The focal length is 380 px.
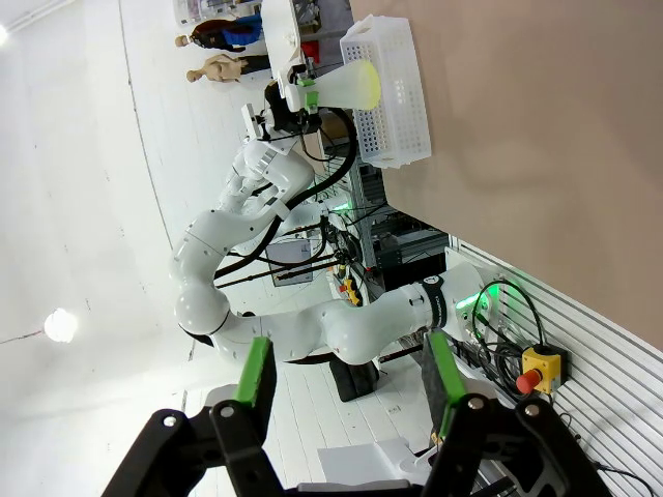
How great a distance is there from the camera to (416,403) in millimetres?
3056

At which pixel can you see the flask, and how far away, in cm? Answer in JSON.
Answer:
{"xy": [347, 85], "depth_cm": 68.5}

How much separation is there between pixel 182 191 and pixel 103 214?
3.426 ft

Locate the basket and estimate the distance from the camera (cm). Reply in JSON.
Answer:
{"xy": [399, 93], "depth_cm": 61.9}

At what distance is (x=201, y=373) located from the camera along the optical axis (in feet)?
12.638

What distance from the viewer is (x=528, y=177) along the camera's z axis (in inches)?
17.05

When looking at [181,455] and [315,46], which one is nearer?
[181,455]

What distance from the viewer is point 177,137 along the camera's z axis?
399.0 cm

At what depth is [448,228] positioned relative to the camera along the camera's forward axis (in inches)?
27.12

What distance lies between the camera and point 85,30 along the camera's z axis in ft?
10.382

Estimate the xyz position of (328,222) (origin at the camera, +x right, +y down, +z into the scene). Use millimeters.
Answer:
(-26, -168, 1927)

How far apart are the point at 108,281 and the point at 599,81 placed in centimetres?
494.6

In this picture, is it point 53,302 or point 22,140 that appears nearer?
point 22,140

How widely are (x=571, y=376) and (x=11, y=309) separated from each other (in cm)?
566.3

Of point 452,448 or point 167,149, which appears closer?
point 452,448

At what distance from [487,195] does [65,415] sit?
14.775ft

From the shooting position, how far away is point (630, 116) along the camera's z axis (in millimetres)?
255

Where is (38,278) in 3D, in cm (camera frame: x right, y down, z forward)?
(-376.1, 29.7, 373.7)

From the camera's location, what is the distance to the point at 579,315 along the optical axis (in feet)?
1.799
